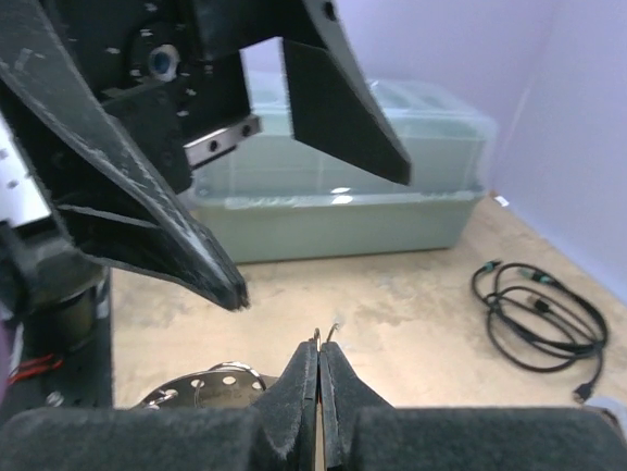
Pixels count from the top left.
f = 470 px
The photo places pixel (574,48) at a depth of 78.4 centimeters.
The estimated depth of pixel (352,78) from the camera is 19.6 centimeters.
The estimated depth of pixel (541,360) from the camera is 56.2 centimeters.
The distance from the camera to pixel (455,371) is 53.3 centimeters.
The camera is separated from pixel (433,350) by 55.6 centimeters.
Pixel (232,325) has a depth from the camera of 55.3 centimeters.
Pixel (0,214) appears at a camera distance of 39.7 centimeters.
